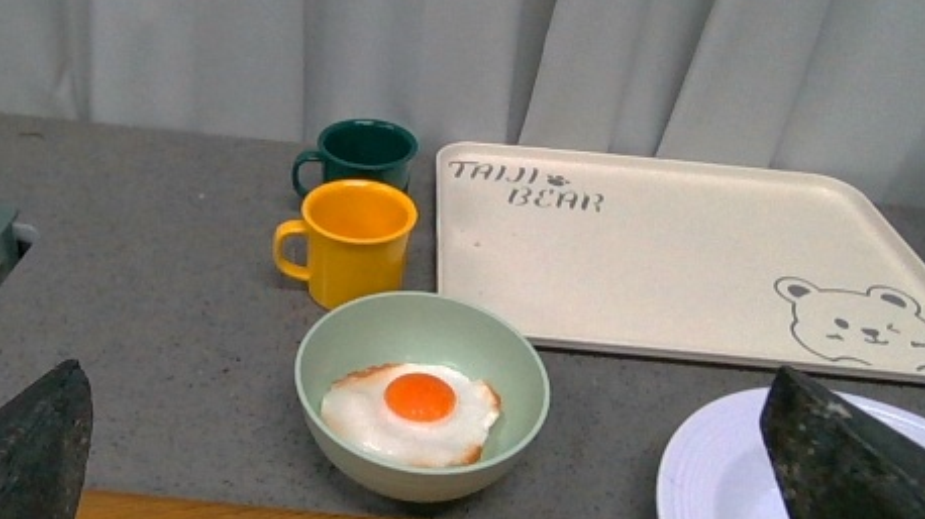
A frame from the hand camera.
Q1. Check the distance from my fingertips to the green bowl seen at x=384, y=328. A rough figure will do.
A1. About 38 centimetres.

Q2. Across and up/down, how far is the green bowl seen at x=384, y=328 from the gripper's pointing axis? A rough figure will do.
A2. Right 1 centimetre; down 22 centimetres.

